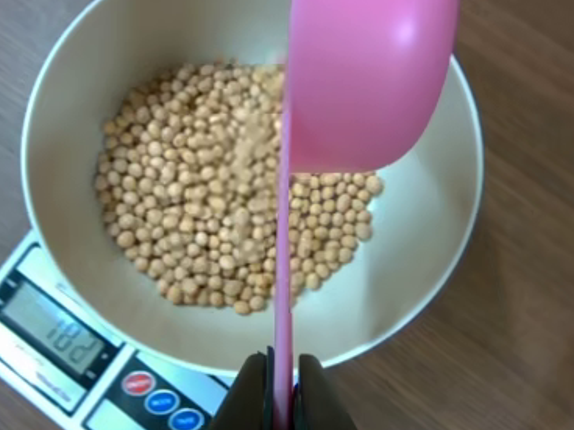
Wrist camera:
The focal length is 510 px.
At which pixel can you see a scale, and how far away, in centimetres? column 64, row 327, 24.4 centimeters
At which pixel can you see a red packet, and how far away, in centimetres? not in this picture
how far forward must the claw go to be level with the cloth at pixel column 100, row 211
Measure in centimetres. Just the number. not visible
